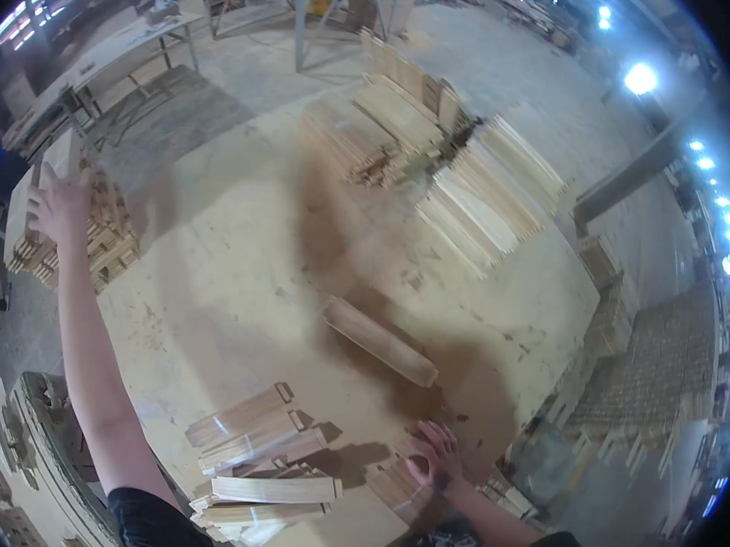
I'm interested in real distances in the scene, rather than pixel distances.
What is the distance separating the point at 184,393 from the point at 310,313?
0.32m

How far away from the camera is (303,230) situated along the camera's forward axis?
24.01 inches

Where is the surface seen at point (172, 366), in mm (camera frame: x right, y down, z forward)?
(-389, 191, 451)

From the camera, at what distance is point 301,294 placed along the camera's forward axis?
56.3cm

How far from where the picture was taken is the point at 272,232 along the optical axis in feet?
1.96

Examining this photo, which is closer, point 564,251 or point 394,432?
point 394,432

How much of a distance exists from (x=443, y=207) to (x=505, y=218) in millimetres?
159

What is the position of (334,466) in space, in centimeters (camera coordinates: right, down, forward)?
(-5.4, 38.9, 46.5)

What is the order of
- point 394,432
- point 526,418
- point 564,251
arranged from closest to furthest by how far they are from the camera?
point 394,432
point 526,418
point 564,251

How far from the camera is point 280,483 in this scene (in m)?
0.36

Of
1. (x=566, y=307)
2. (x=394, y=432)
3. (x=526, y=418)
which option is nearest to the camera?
(x=394, y=432)

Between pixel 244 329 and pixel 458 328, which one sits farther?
pixel 458 328

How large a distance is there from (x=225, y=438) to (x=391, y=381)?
352mm

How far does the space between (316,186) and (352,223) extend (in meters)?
0.13

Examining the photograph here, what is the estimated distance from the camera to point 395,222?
652 millimetres

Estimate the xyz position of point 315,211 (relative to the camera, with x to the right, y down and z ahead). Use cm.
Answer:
(-11.2, -14.2, 62.8)

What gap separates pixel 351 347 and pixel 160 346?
41.3cm

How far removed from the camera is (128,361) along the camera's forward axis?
1.418ft

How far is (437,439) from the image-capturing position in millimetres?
461

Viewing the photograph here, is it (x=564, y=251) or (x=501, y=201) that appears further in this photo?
(x=564, y=251)

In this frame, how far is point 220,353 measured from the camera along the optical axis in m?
0.48

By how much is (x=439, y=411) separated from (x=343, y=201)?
1.697 feet

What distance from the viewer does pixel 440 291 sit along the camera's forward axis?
625 millimetres
